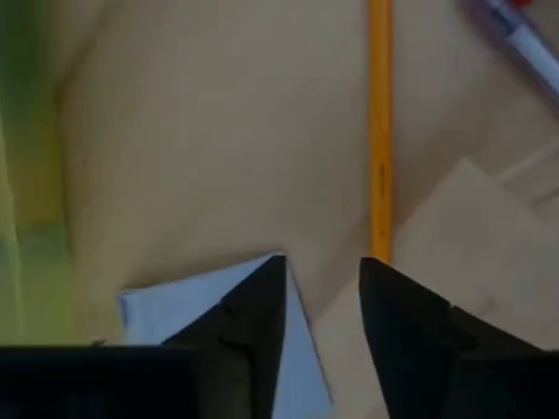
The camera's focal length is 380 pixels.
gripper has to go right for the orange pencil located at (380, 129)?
yes
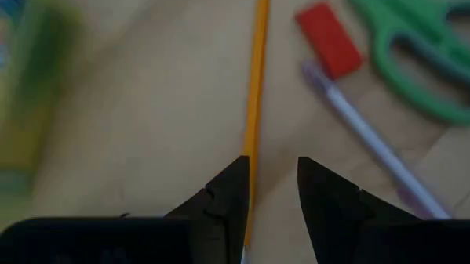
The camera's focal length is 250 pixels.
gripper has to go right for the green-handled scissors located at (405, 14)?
yes
